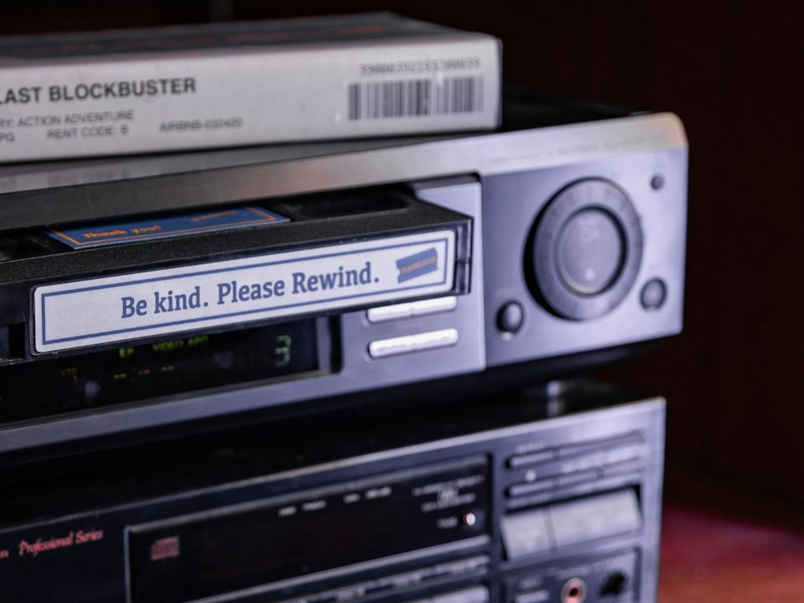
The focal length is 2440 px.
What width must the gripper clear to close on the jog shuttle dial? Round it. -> It measures about 0.05 m.
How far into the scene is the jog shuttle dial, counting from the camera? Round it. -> About 0.86 m from the camera.
